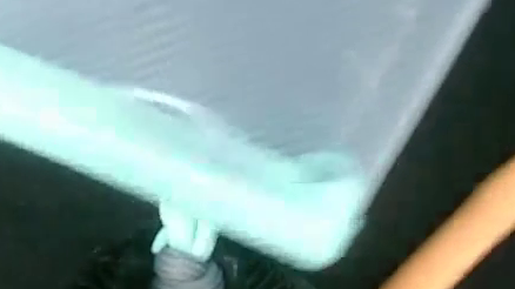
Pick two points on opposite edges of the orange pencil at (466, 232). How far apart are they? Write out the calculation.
Actual span ≈ 1.1 cm
Edges: (451, 216), (486, 254)
Span in pixels = √((486 - 451)² + (254 - 216)²) = 52 px
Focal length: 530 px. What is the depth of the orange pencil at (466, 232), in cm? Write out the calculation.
Depth = focal length × actual span / span in pixels = 530 × 1.1 / 52 = 11.2 cm
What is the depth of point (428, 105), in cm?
11.5
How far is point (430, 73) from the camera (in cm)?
11.2
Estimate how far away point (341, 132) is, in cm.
11.8
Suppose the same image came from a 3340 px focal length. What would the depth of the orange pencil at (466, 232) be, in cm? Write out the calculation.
Depth = focal length × actual span / span in pixels = 3340 × 1.1 / 52 = 70.7 cm
